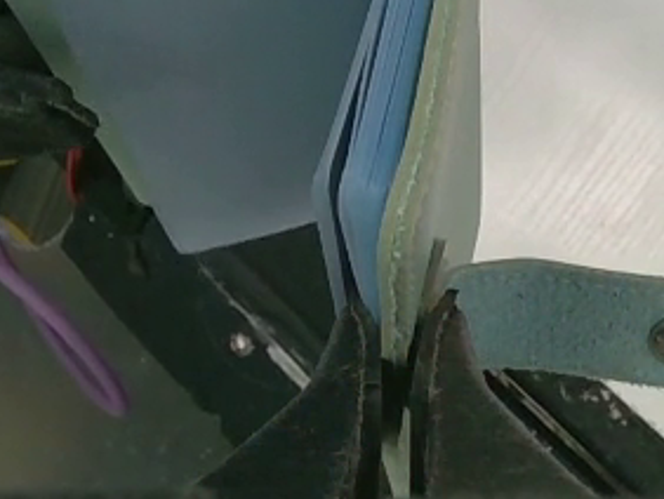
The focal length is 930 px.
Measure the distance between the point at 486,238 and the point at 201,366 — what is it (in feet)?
0.584

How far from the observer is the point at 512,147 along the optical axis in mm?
359

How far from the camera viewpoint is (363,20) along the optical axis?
15.6 cm

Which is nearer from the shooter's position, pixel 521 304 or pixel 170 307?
pixel 521 304

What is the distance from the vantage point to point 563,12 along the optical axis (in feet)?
1.115

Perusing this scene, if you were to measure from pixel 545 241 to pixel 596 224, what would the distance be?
0.023 meters

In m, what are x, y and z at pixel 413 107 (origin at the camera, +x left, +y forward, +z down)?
(-0.010, 0.112, -0.017)

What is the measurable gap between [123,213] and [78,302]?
0.216 ft

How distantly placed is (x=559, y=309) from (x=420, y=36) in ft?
0.179

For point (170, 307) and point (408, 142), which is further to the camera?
point (170, 307)

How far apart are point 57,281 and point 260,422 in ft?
0.526

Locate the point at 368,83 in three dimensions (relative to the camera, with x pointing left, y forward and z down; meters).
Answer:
(-0.005, 0.117, -0.021)

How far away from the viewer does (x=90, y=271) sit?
20.63 inches

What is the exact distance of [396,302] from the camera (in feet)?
0.390

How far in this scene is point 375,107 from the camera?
0.113m

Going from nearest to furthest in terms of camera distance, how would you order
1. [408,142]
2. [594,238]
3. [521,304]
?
[408,142] → [521,304] → [594,238]

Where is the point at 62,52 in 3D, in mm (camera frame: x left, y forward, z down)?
(44, 157, -33)

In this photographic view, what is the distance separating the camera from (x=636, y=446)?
348 mm

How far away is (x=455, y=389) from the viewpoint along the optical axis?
0.106m

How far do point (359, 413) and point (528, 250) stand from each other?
0.271 m

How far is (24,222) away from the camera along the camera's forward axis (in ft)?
1.830

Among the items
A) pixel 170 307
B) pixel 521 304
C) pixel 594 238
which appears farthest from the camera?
pixel 170 307

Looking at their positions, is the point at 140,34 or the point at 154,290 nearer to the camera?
the point at 140,34
